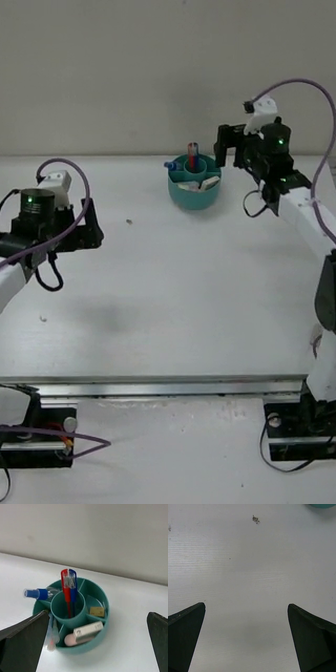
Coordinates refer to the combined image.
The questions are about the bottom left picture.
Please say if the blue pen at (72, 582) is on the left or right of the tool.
I'm going with left.

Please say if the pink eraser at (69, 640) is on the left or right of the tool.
I'm going with left.

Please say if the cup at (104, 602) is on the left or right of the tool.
I'm going with right.

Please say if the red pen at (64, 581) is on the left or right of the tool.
I'm going with left.

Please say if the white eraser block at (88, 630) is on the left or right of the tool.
I'm going with left.

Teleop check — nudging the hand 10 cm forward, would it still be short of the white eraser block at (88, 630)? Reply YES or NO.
NO

